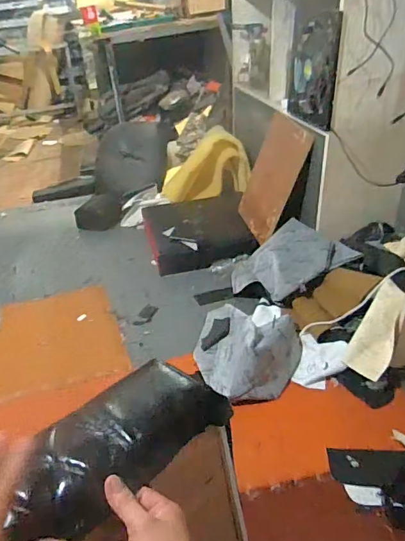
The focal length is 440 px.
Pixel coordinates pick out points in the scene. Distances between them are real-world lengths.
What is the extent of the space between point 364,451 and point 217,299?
75.9 cm

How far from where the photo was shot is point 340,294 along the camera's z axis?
1.41 meters

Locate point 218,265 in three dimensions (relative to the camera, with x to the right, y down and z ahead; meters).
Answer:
(0.061, -0.014, 1.738)

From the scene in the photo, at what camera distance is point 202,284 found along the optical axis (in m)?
1.70

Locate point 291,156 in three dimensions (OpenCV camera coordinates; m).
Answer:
(0.305, -0.385, 1.619)

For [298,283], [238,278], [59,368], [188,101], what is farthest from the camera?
[188,101]

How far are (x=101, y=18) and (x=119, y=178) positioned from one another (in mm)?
765

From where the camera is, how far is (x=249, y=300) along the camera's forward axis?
1.56 m

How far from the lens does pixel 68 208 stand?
2386 mm

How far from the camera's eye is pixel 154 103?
2.47m

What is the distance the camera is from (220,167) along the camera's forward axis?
212.9 centimetres

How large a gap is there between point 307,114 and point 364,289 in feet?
1.97

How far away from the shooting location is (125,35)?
7.671 ft

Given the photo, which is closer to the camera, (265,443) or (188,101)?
(265,443)

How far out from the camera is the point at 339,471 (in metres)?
1.02

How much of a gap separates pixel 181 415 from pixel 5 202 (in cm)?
252.3

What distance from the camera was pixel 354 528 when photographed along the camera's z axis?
0.92 meters

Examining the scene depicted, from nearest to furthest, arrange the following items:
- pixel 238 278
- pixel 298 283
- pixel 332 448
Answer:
pixel 332 448
pixel 298 283
pixel 238 278

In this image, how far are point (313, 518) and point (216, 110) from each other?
6.738ft

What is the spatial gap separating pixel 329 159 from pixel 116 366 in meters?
0.93

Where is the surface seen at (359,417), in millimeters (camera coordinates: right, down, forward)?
(407, 384, 1136)

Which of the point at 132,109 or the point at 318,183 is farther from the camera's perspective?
the point at 132,109

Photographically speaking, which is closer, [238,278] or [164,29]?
[238,278]
